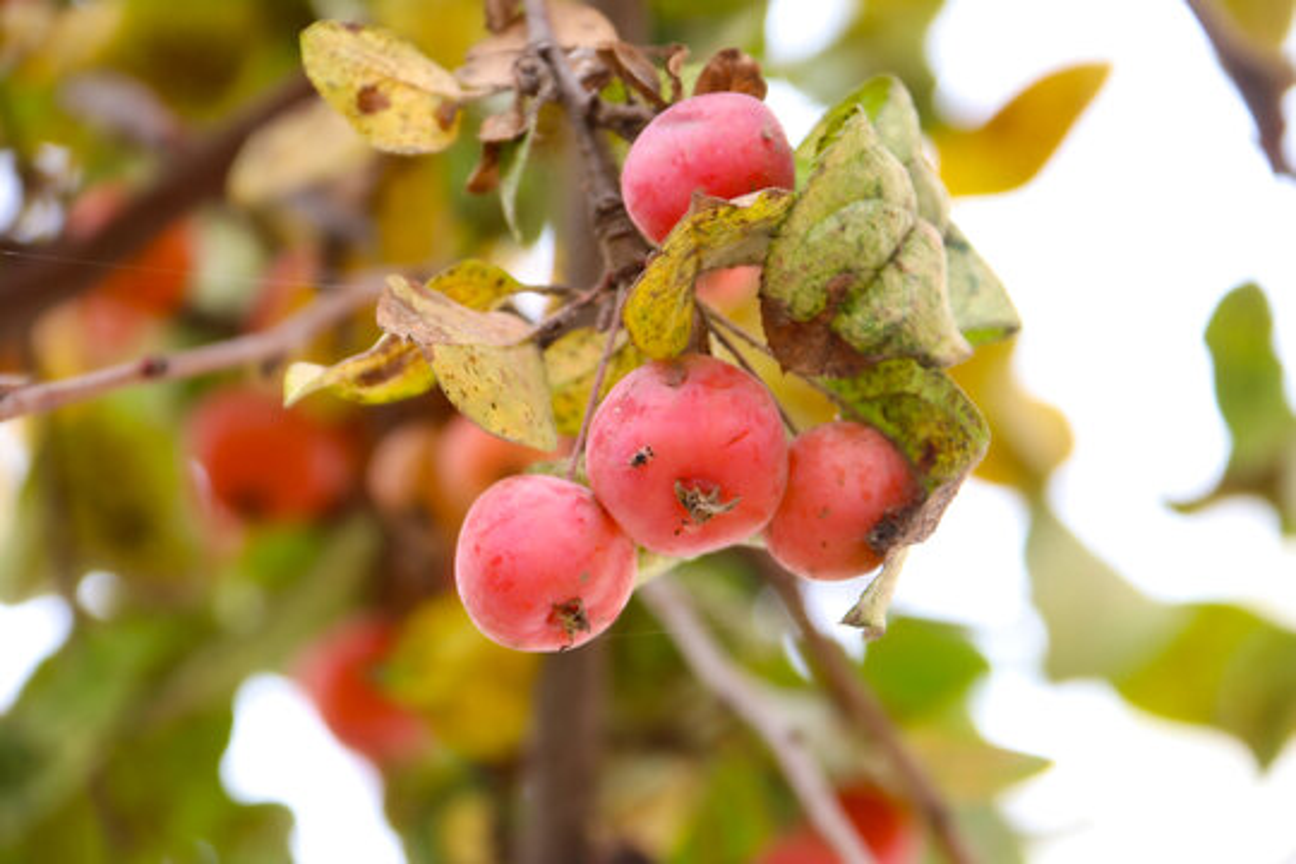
A gripper closing on the red crabapple @ (x=687, y=454) needs an opening of about 26 millimeters.
The estimated width of the dried leaf @ (x=858, y=262) is 24 millimeters.
Side to side, the width of the yellow leaf @ (x=476, y=361) is about 14 millimeters.
